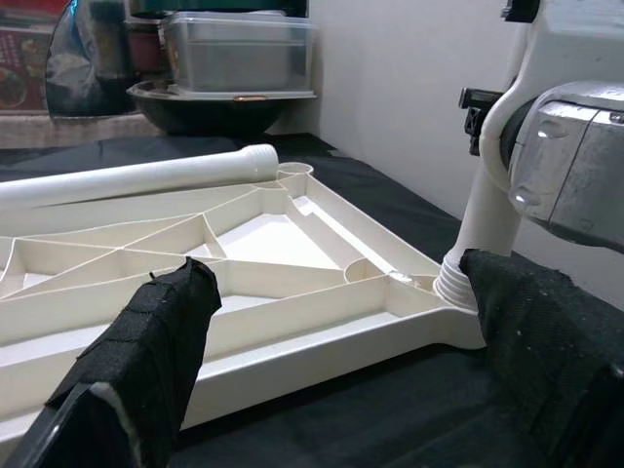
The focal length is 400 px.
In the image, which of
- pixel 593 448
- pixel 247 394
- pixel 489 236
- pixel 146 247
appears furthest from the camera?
pixel 146 247

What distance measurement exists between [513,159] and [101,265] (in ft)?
0.996

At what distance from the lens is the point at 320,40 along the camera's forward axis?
79.5 cm

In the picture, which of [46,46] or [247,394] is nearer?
[247,394]

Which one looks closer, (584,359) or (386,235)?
(584,359)

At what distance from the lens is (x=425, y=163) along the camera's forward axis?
58.5cm

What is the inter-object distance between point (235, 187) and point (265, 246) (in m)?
0.110

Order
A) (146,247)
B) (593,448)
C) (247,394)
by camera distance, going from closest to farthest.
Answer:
(593,448) → (247,394) → (146,247)

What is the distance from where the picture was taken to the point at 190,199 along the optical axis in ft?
1.490

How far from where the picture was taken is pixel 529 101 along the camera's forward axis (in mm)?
190

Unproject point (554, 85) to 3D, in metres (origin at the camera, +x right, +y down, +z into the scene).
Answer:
(0.112, -0.068, 0.184)

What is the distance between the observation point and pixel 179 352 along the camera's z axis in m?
0.079

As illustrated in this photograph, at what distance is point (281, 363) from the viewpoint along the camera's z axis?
0.234 meters

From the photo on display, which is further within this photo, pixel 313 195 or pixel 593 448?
pixel 313 195

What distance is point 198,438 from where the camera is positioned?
8.52 inches

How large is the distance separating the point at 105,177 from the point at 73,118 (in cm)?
63.7

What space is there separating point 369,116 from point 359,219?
0.325m

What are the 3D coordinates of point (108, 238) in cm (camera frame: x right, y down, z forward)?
(-19.3, 0.7, 37.2)

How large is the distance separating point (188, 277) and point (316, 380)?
18.1 cm

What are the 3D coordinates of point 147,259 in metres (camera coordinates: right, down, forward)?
(-0.140, 0.024, 0.332)

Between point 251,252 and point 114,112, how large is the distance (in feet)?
2.689

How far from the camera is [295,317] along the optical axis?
0.942 ft

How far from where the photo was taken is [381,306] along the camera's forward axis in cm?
33.1
